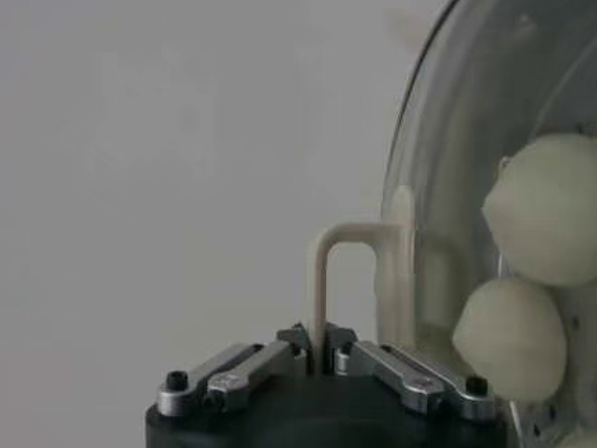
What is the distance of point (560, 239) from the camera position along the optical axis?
0.737 ft

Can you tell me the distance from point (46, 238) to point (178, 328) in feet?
0.603

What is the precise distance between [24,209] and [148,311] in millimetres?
187

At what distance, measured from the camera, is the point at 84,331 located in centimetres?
50.3

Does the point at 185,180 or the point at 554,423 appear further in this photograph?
the point at 185,180

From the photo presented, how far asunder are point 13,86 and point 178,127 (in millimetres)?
205

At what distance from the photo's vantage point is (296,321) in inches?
20.34

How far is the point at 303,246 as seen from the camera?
0.529 meters

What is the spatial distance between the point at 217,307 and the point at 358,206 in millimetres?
200

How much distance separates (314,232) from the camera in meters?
0.531

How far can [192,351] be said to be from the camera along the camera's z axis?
505mm

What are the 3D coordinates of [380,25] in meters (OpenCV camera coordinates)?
(0.103, -0.248, 0.565)

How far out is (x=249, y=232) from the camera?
1.733 ft

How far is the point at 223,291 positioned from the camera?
0.517 m

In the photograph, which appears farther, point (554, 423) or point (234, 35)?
point (234, 35)

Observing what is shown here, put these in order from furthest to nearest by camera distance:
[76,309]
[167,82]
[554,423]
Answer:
[167,82] → [76,309] → [554,423]

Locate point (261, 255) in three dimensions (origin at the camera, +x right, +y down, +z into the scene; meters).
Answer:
(-0.042, 0.036, 0.525)

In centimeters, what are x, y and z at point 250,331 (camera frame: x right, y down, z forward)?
(-5.4, 12.0, 51.3)

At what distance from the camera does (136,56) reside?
1.808ft

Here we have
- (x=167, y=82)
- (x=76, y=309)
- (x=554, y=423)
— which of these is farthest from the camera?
(x=167, y=82)

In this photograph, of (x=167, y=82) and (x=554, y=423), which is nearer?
(x=554, y=423)

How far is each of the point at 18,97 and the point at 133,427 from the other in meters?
0.404

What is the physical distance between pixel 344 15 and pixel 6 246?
487mm
